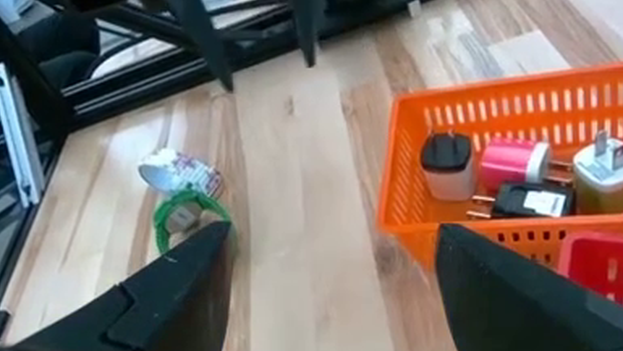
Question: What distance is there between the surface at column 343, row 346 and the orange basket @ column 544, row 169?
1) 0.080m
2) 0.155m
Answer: 2)

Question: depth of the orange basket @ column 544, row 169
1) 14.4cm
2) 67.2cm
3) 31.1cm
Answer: 3)

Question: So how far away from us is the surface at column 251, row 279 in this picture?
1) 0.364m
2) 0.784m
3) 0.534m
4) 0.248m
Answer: 1)

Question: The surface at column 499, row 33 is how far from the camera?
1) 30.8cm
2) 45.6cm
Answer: 2)

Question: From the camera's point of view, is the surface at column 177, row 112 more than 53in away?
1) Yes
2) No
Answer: 2)

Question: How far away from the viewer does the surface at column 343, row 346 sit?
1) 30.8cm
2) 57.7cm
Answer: 1)

